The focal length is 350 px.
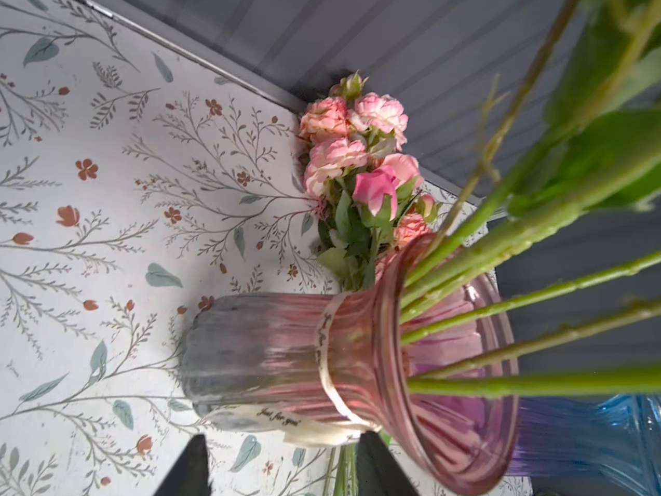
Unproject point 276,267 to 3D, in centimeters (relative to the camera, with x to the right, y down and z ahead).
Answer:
(-5.9, 2.0, 36.4)

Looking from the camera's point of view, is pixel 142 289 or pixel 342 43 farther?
pixel 342 43

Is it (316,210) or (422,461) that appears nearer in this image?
(422,461)

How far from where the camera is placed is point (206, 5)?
351 mm

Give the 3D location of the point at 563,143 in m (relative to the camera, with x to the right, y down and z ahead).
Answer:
(0.059, -0.025, 0.100)

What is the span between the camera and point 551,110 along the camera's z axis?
0.101 metres

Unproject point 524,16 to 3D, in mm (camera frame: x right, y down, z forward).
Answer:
(201, -230, 408)

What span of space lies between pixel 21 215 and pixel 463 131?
0.581m

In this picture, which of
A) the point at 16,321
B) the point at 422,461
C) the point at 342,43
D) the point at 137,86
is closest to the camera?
the point at 422,461

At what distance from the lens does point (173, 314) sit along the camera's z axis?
10.93 inches

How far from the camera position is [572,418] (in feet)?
1.195

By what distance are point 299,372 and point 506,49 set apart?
441 mm

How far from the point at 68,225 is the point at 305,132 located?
0.887ft

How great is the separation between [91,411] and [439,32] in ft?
1.569

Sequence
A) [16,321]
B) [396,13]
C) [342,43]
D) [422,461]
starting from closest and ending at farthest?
[422,461], [16,321], [396,13], [342,43]

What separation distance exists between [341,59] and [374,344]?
387 mm

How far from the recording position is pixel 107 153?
0.269 metres

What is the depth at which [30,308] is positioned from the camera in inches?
8.29

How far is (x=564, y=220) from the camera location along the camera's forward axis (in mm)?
98

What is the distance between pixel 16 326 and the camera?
0.203m

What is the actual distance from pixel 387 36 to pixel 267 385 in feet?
1.245

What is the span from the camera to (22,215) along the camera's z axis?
0.716ft
